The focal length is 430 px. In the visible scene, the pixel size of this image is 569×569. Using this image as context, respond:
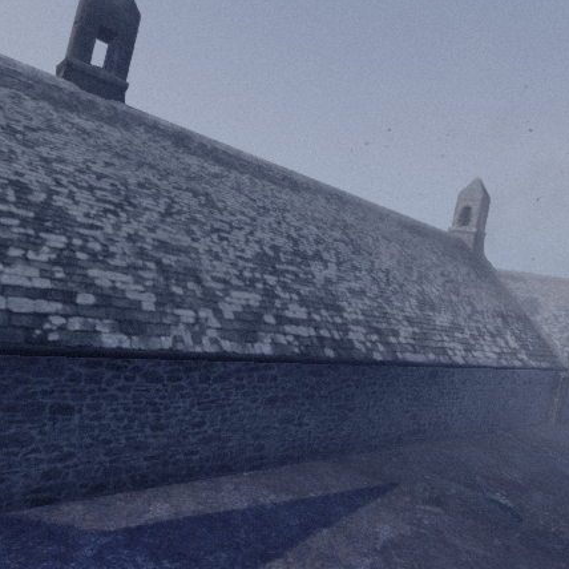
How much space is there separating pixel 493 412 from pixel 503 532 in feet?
29.2

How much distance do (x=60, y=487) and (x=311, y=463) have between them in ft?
20.4

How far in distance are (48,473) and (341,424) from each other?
24.4ft

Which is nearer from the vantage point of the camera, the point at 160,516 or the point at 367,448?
the point at 160,516

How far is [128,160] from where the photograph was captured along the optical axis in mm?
12202

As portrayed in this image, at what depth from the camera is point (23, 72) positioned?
38.3 ft

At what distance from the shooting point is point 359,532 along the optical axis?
9.23 metres

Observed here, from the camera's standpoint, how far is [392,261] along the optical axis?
18128mm

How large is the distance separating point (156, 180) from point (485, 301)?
1747 centimetres

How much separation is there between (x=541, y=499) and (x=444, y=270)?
10863 mm

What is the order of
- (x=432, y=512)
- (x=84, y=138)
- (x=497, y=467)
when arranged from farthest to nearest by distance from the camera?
(x=497, y=467) → (x=84, y=138) → (x=432, y=512)

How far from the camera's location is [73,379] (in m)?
7.95

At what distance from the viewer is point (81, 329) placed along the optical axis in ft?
26.2

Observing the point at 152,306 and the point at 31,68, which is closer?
the point at 152,306

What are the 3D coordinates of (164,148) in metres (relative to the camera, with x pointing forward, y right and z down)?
(13.81, -3.95, -4.53)

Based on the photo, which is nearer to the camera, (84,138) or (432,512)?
(432,512)

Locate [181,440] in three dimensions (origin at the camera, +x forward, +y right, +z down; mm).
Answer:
(9514, -2196, 3308)

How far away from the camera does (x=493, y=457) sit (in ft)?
50.3

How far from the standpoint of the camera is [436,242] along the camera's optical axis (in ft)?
76.3

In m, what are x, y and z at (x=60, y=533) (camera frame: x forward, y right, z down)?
(7.47, -3.67, 4.05)

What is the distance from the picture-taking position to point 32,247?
8411 millimetres

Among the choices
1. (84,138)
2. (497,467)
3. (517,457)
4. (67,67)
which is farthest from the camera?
(517,457)

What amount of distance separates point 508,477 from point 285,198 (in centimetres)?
1205
